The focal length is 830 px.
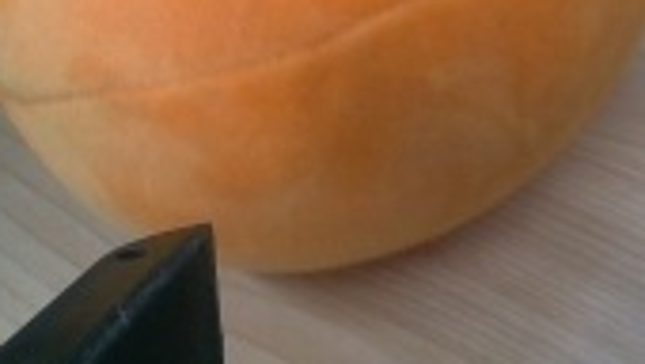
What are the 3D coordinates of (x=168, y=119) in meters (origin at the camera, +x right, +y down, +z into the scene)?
(-0.022, -0.009, 0.129)

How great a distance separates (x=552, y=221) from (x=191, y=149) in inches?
3.81

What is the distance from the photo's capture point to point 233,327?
0.636 ft

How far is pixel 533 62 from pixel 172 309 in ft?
0.256

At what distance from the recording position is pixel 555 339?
175mm

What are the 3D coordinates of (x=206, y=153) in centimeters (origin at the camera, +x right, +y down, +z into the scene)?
(-1.7, -0.4, 13.1)

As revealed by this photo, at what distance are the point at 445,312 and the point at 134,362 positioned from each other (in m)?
0.115

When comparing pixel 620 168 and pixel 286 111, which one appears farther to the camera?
pixel 620 168

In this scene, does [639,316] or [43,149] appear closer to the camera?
[43,149]

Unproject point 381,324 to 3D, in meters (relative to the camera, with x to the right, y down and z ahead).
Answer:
(0.014, 0.032, 0.186)

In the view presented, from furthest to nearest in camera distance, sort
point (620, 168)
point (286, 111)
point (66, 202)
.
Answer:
1. point (66, 202)
2. point (620, 168)
3. point (286, 111)

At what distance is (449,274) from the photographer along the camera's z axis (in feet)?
0.622

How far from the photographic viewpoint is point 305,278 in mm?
197

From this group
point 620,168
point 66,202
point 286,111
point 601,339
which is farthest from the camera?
point 66,202

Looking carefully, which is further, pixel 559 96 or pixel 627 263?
pixel 627 263

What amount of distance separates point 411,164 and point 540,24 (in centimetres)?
3.2

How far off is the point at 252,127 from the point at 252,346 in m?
0.077

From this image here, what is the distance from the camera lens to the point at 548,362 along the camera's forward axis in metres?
0.172

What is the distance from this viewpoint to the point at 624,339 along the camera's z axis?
0.562ft

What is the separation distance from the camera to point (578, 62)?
144 millimetres

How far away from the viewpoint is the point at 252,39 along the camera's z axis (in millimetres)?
123

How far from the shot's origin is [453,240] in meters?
0.194

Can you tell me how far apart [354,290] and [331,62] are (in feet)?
0.264
